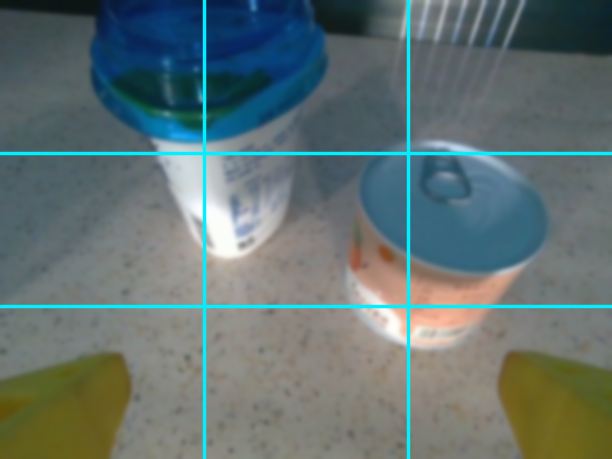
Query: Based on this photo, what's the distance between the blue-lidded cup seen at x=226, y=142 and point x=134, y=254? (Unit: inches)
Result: 4.2 in
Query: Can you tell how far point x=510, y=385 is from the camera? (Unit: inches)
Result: 3.5 in
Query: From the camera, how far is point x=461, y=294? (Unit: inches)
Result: 5.5 in
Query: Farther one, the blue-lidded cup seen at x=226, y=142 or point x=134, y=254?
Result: point x=134, y=254
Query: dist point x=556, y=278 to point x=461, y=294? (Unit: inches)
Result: 4.0 in
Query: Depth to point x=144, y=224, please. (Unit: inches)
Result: 8.6 in
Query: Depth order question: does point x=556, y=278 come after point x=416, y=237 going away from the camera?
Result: yes
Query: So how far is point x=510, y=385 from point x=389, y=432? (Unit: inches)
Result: 3.0 in
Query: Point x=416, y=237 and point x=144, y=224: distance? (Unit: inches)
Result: 6.2 in
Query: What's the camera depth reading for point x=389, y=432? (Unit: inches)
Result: 5.9 in
